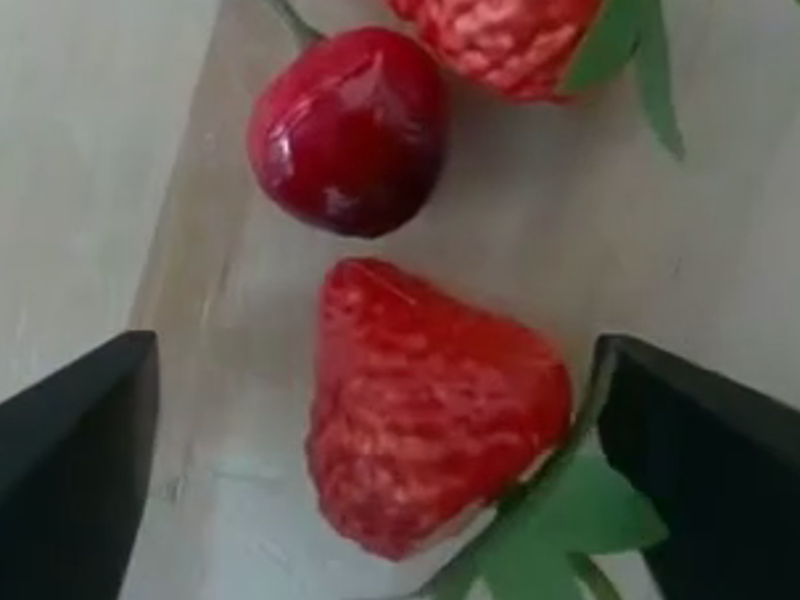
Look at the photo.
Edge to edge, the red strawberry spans 1 inch.
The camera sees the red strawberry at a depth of 4 inches.
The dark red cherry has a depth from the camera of 4 inches.
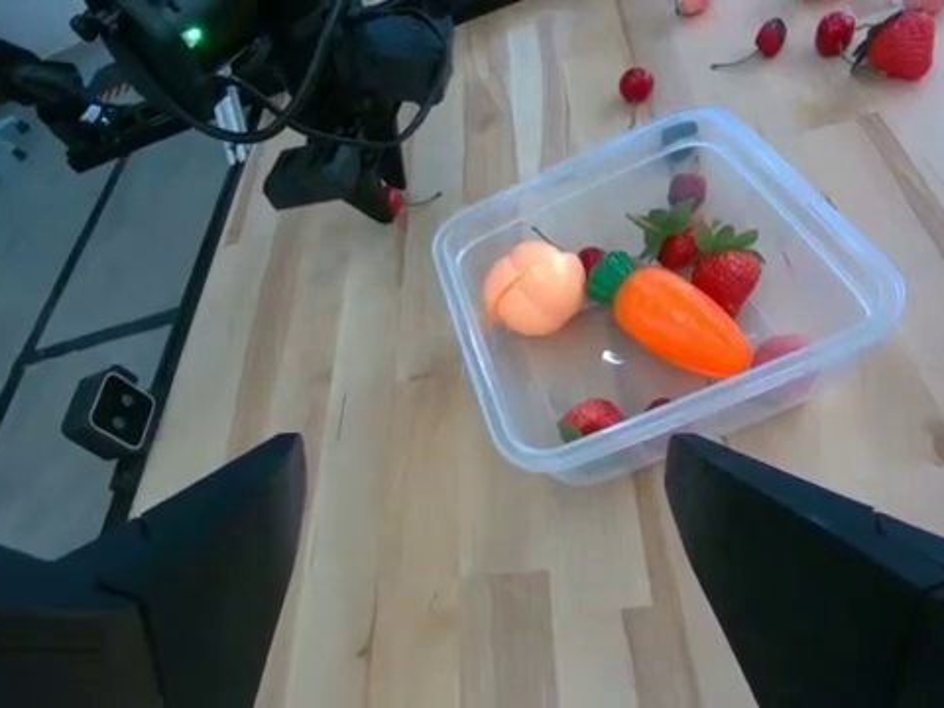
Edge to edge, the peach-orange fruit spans 2 inches.
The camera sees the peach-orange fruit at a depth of 13 inches.
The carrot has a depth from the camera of 12 inches.
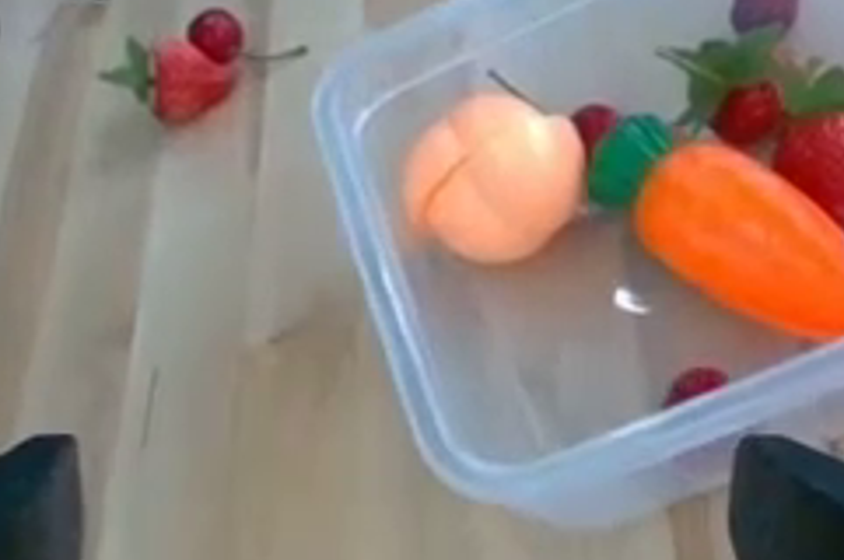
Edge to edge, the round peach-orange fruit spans 2 inches.
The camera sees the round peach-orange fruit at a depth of 13 inches.
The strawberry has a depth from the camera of 12 inches.
